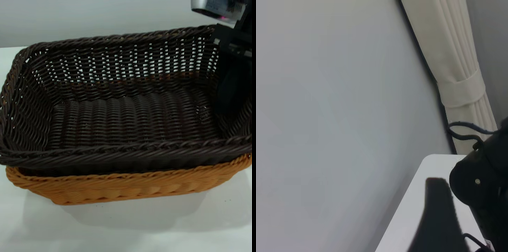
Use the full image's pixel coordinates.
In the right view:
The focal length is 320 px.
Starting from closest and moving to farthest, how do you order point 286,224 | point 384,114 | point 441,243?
point 441,243, point 286,224, point 384,114

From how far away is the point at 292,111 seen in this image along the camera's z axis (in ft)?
2.046

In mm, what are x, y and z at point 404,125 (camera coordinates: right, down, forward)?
(74, -3, 1044)

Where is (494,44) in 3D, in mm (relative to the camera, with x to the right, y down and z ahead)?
(453, -327, 1299)

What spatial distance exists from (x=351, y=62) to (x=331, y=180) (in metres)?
0.289

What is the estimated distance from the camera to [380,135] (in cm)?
90.9

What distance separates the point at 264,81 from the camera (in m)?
0.569

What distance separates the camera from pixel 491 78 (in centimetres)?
140.3

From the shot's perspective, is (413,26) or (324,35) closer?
(324,35)

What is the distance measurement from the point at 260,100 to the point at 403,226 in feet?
1.473

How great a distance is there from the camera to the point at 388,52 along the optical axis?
0.952 m

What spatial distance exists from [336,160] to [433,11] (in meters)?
0.583

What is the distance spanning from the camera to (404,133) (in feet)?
3.423

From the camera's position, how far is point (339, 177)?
74.6cm

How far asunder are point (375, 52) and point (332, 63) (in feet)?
0.650

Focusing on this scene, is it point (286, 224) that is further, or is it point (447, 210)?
point (286, 224)

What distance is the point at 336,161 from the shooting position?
0.733 meters

